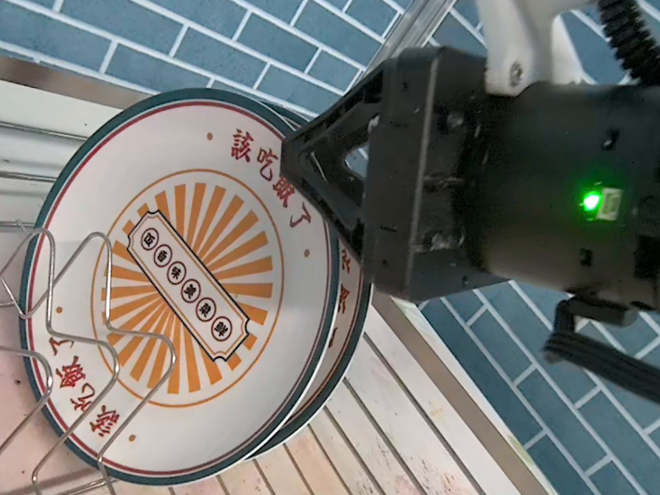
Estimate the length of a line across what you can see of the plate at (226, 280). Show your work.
Real size ≈ 18.0 cm
Opposite edges: (107, 123), (240, 457)
Size in the image = √((240 − 107)² + (457 − 123)²) = 360 px
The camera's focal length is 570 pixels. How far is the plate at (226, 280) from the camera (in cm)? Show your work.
Distance from the camera = focal length × real size ÷ size in the image = 570 × 18.0 ÷ 360 = 28.5 cm
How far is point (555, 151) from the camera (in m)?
0.150
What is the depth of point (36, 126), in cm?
47.0
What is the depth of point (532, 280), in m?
0.170
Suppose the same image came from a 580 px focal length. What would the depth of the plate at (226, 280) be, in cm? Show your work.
Distance from the camera = focal length × real size ÷ size in the image = 580 × 18.0 ÷ 360 = 29.0 cm
